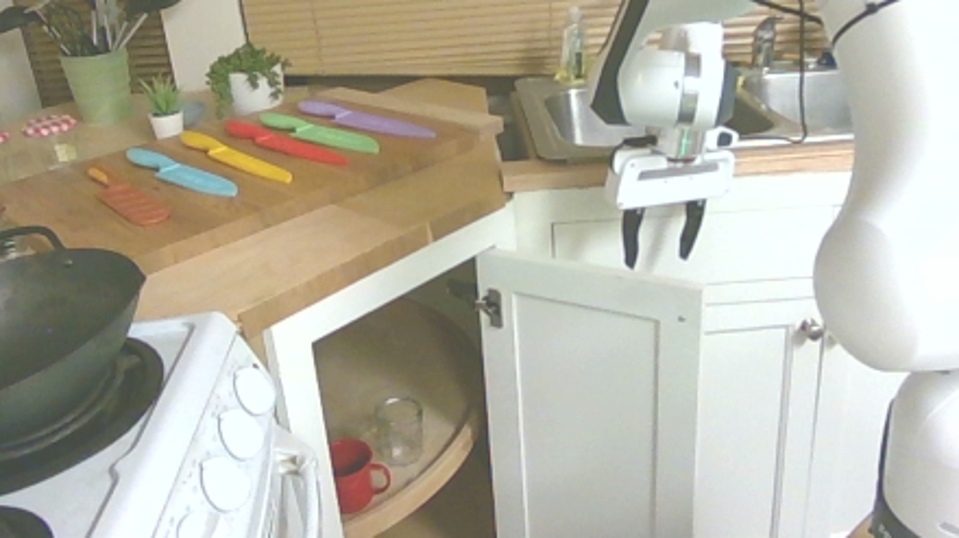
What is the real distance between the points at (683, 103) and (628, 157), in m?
0.135
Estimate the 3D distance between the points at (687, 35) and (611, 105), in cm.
14.3
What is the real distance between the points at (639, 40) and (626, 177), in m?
0.246
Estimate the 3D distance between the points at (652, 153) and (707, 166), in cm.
10.1
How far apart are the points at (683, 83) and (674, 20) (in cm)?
13.7
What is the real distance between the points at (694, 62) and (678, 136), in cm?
13.2
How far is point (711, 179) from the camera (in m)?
1.218
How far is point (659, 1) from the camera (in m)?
0.895
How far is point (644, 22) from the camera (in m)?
0.930
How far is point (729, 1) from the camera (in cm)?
85.2
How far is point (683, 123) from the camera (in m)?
1.053
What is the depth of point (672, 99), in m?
1.033
